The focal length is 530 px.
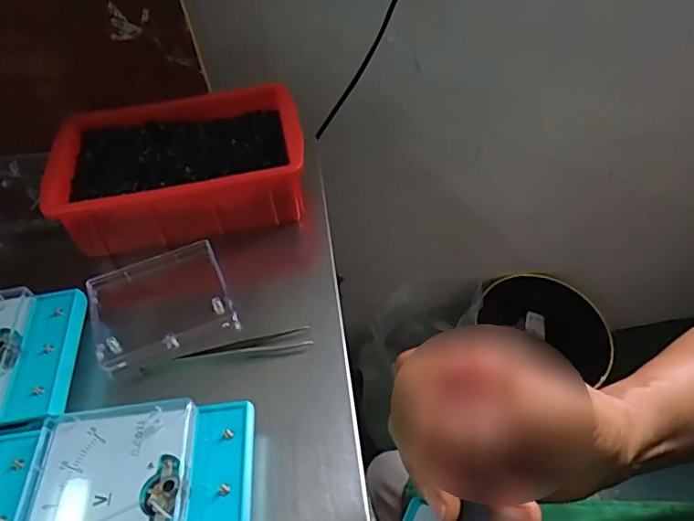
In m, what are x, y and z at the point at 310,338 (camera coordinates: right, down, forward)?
(-0.025, 0.054, 0.370)

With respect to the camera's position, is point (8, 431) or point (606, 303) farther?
point (606, 303)

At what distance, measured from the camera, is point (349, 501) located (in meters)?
0.298

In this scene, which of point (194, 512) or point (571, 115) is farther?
point (571, 115)

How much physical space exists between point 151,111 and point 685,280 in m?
1.025

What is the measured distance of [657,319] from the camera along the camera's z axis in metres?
1.189

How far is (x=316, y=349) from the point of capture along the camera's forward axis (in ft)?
1.200

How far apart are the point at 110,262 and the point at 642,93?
70.0 centimetres

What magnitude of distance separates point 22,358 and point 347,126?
0.479 metres

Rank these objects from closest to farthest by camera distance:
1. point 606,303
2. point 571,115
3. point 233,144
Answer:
point 233,144 → point 571,115 → point 606,303

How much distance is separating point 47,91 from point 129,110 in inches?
2.74

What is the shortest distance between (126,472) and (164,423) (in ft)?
0.099

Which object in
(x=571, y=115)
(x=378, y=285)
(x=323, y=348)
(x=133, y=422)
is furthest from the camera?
(x=378, y=285)

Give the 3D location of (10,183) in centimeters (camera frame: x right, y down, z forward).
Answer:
(-32.4, -7.4, 51.2)

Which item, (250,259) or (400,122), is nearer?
(250,259)

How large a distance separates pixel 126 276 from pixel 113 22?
20.4 centimetres

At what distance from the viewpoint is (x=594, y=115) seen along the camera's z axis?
749 mm

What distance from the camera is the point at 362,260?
2.933 feet

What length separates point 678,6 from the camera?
59.0 centimetres

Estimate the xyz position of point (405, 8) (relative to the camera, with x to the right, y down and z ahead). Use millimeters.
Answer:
(62, -264, 557)

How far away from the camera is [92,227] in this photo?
41.2 cm

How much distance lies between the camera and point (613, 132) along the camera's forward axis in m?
0.789

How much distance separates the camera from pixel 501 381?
24.4 cm
